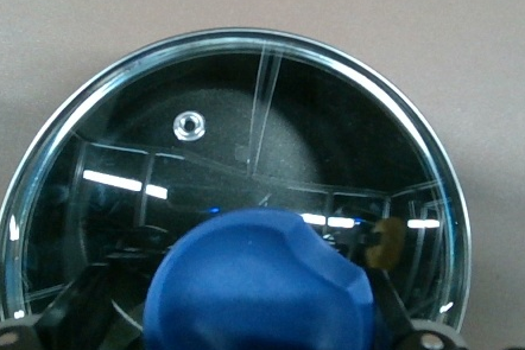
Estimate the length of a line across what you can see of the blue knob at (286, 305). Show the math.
True size ≈ 6.2 cm
Edge pixels: (145, 305), (374, 305)
Size in pixels = 374 − 145 = 229 px
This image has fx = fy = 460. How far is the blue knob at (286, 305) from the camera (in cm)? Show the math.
Depth = focal length × true size ÷ size in pixels = 460 × 6.2 ÷ 229 = 12.5 cm
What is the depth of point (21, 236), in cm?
15.9
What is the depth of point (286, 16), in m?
0.255
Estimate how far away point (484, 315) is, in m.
0.267
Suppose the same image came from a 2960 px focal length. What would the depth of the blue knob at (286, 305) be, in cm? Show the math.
Depth = focal length × true size ÷ size in pixels = 2960 × 6.2 ÷ 229 = 80.1 cm
